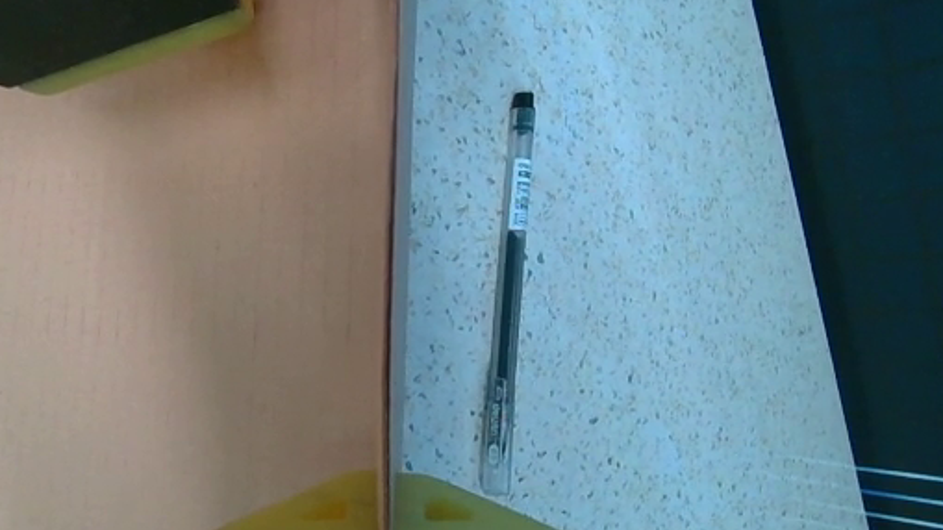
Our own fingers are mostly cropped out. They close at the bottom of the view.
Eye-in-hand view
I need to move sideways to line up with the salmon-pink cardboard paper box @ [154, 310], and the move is 44 millimetres left.
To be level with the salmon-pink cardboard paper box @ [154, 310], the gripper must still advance 50 millimetres.
